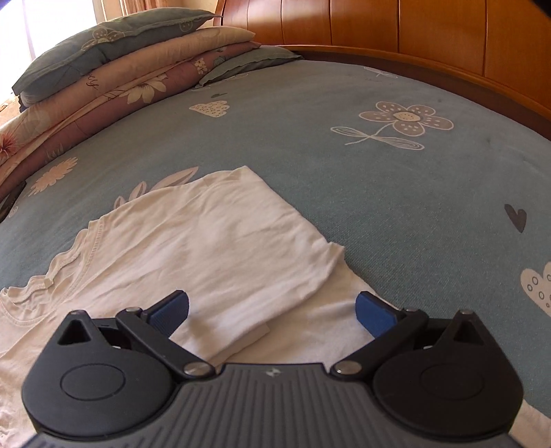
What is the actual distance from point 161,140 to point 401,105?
1.424ft

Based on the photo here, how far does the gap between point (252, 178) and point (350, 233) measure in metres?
0.110

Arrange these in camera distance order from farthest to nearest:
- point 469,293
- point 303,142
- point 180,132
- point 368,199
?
point 180,132
point 303,142
point 368,199
point 469,293

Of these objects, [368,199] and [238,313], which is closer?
[238,313]

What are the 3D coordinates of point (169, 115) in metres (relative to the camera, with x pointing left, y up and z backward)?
(0.229, 0.261, -0.498)

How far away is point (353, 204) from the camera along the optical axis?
21.7 centimetres

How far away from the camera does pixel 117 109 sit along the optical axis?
59.3 cm

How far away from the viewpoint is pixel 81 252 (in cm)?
21.6

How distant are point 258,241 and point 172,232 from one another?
80 millimetres

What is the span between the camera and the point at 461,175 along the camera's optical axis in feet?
0.756

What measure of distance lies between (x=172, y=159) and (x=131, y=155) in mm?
113

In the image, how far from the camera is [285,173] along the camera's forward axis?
10.30 inches

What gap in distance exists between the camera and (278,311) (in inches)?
5.74

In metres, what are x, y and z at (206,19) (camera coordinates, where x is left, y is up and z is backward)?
(0.230, 0.741, -0.640)

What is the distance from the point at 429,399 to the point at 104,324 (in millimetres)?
111

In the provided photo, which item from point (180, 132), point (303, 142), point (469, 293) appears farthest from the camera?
point (180, 132)

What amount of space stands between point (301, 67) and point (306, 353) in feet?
2.709

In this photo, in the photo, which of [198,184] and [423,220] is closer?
[423,220]

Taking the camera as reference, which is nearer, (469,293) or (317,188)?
(469,293)

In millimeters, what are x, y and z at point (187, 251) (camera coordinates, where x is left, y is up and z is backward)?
(66, -15, -193)

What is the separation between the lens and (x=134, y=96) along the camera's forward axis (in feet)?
1.992

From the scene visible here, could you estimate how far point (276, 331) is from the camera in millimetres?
144

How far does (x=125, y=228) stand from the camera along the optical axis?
0.230 m
